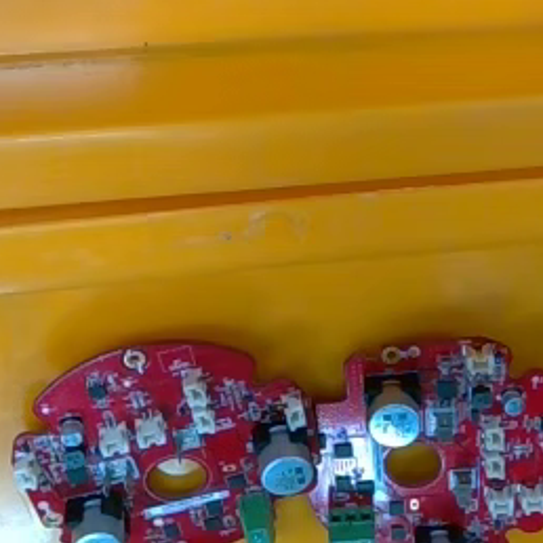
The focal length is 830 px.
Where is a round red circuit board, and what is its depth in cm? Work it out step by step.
Pixel: (127, 426)
Edges: (13, 450), (314, 450)
Size in the image = 314 - 13 = 301 px
True size: about 9.0 cm
Distance = focal length * true size / size in the image = 830 * 9.0 / 301 = 24.8 cm
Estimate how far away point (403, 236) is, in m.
0.176
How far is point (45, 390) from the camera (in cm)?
25.2
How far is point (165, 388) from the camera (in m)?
0.239
